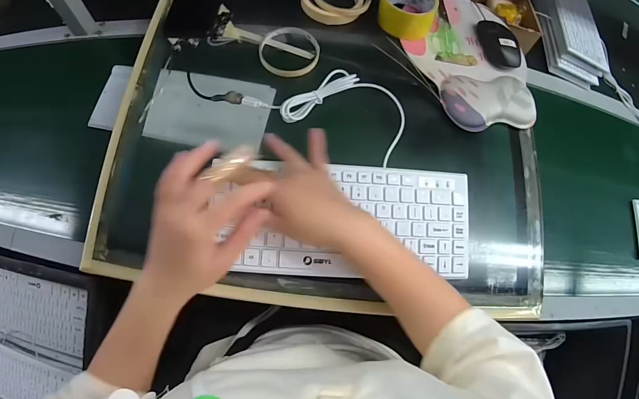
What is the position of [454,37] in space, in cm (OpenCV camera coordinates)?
(21.8, -24.9, 51.9)

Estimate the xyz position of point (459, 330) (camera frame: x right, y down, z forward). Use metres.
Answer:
(0.136, 0.122, 0.323)

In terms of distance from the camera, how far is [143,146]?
0.476 metres

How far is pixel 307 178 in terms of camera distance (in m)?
0.364

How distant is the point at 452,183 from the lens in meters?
0.431

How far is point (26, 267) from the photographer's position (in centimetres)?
47.5

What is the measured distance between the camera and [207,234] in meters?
0.287

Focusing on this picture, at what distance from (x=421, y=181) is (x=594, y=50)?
57.2 cm

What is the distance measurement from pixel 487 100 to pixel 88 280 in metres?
0.647

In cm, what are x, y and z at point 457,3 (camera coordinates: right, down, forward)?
(24.7, -32.7, 54.5)

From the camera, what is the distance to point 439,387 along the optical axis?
24.5 cm

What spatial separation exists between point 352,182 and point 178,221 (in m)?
0.205

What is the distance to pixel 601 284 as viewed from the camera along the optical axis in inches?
21.50

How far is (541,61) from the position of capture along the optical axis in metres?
0.659

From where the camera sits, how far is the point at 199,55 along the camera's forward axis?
0.592 metres
